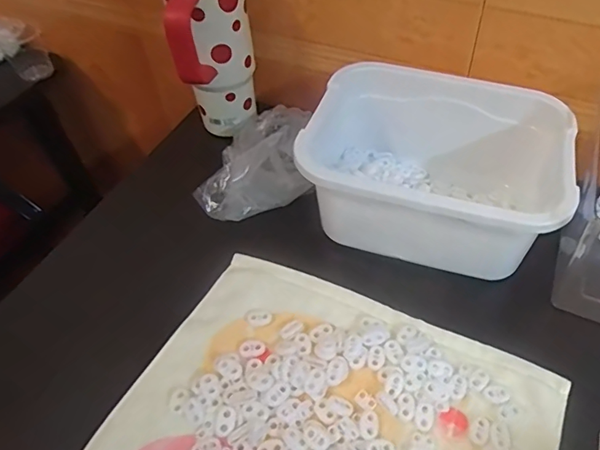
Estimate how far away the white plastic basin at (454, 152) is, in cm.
49.2
